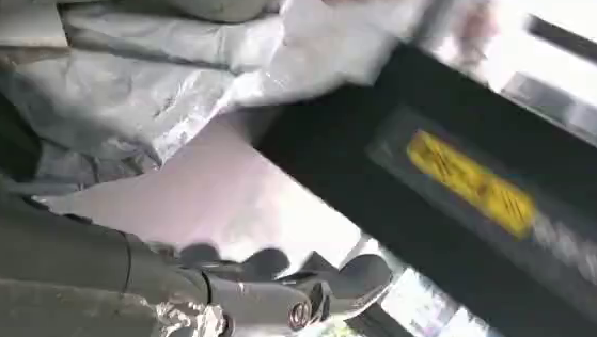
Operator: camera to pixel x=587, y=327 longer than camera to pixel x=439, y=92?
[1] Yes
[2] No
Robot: [2] No
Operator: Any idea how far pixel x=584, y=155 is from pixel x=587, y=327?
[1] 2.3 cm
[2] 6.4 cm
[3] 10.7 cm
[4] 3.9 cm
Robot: [3] 10.7 cm
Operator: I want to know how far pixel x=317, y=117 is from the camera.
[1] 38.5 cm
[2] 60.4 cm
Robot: [1] 38.5 cm
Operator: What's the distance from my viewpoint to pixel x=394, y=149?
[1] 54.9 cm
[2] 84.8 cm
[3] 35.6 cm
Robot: [3] 35.6 cm
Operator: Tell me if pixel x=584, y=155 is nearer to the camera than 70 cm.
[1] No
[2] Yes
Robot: [2] Yes
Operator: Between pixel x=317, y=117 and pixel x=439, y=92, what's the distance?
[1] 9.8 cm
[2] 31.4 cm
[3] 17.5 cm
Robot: [1] 9.8 cm
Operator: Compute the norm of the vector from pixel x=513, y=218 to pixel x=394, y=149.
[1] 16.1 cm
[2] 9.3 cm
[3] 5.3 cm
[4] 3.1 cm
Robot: [2] 9.3 cm
